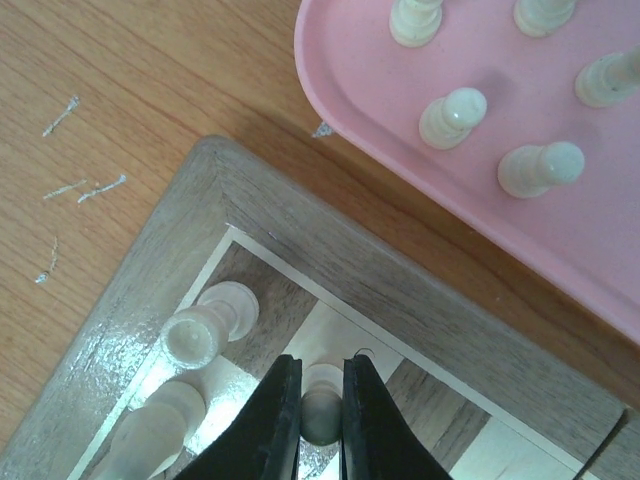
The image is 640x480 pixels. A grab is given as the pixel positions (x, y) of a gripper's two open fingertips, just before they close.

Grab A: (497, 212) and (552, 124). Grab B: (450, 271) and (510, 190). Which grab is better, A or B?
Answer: A

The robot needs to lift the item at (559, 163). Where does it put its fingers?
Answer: [[477, 160], [582, 185]]

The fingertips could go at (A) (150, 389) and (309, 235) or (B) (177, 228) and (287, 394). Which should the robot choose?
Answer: B

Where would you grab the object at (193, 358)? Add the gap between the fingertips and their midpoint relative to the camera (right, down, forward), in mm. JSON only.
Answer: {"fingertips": [[185, 261], [267, 369]], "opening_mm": 37, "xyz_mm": [-26, 21, 107]}

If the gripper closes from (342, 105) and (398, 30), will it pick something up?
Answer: No

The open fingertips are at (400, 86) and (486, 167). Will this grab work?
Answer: Yes

